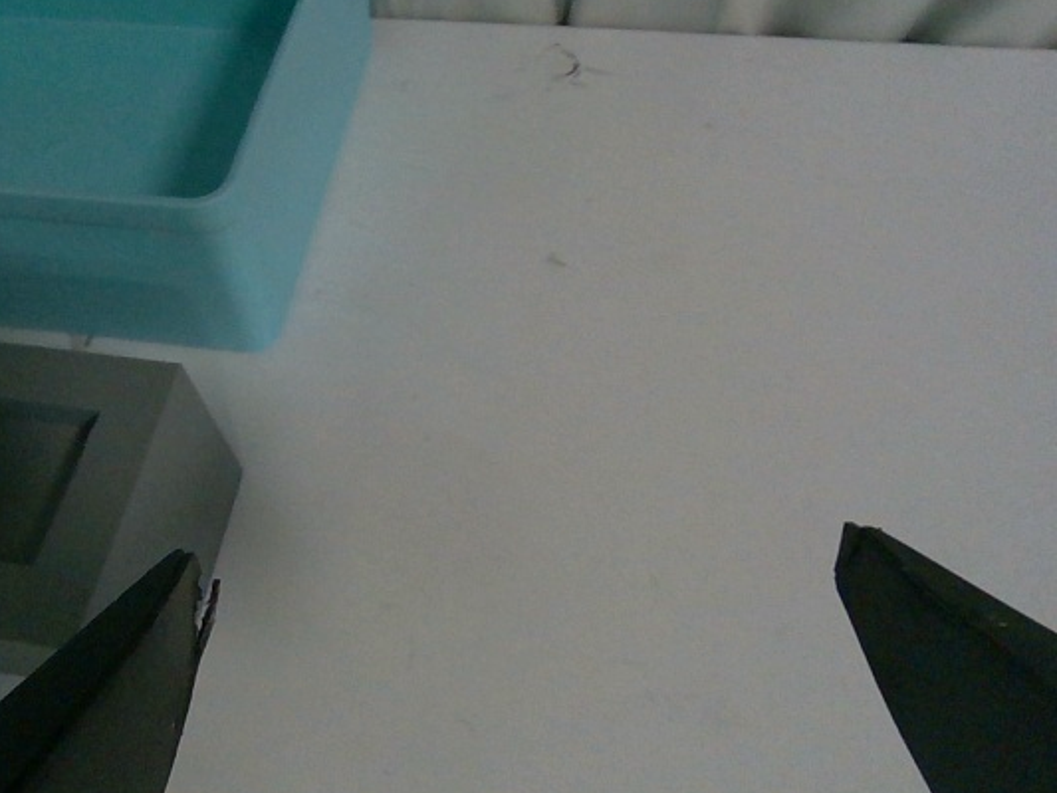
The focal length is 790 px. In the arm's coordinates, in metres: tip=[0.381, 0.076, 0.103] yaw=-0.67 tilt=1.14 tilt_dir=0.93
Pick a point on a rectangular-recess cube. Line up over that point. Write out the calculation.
Rectangular-recess cube: at (6, 520)
Spot straight below the gripper: (470, 785)
Error right in the picture ≈ -0.137 m
Error up in the picture ≈ 0.059 m
Picture right, in the arm's axes = (cos(yaw), sin(yaw)) = (cos(-0.67), sin(-0.67)) = (0.784, -0.621)
Picture up, in the arm's axes = (-sin(yaw), cos(yaw)) = (0.621, 0.784)
Move = error right × picture right + error up × picture up = -0.137 × (0.784, -0.621) + 0.059 × (0.621, 0.784) = (-0.071, 0.131) m
Goal = tip + move = (0.381, 0.076) + (-0.071, 0.131) = (0.310, 0.207) m
Length of the move = √((-0.071)² + 0.131²) = 0.149 m
Lined up before moving (within 0.02 m)? 0.149 ≥ 0.02, so no
